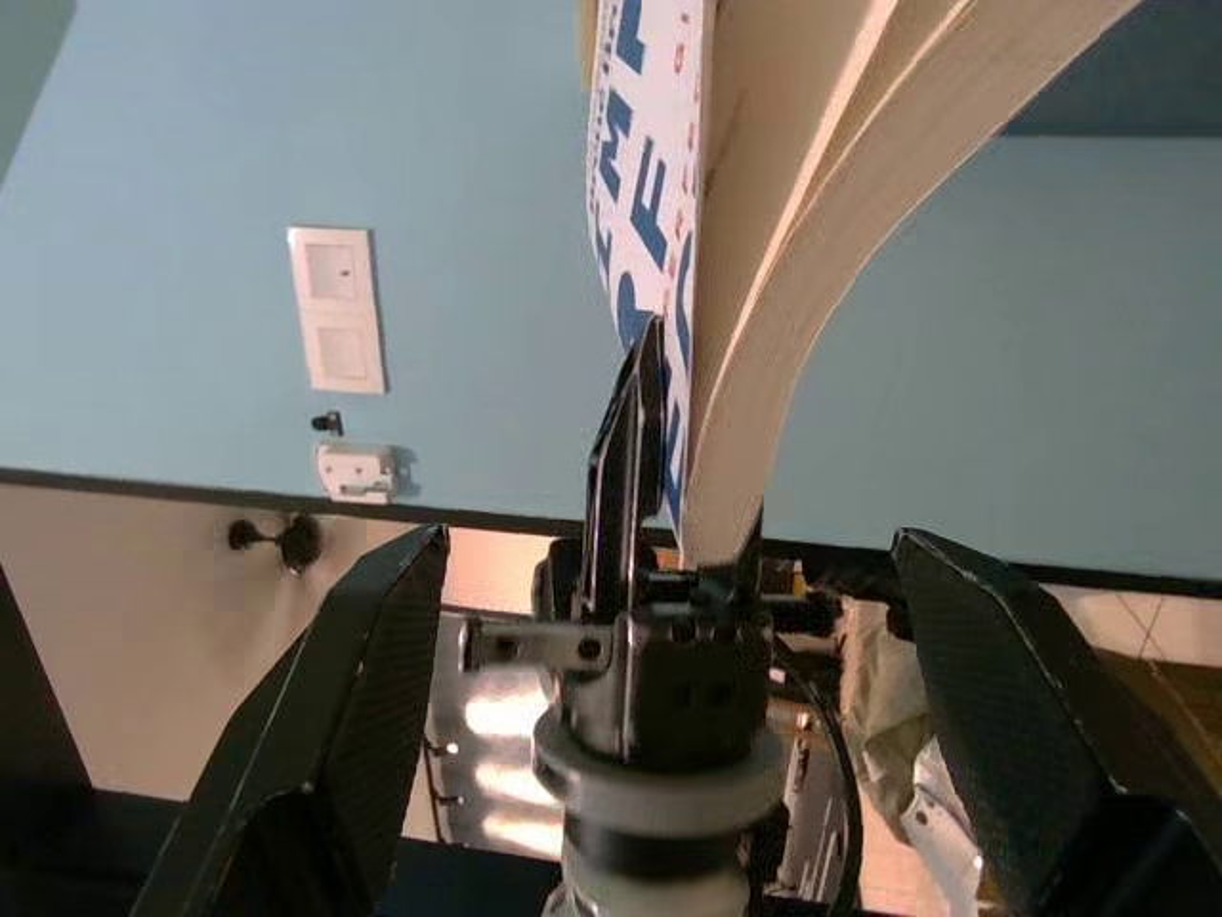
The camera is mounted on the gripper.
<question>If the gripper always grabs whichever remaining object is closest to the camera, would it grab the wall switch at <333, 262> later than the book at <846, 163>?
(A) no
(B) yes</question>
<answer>(B)</answer>
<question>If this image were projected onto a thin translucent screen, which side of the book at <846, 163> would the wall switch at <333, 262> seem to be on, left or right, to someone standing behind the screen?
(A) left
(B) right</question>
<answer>(B)</answer>
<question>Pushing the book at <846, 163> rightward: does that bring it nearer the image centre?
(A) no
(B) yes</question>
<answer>(A)</answer>
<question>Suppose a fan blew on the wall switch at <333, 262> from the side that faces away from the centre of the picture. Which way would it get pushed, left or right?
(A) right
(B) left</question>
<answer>(A)</answer>
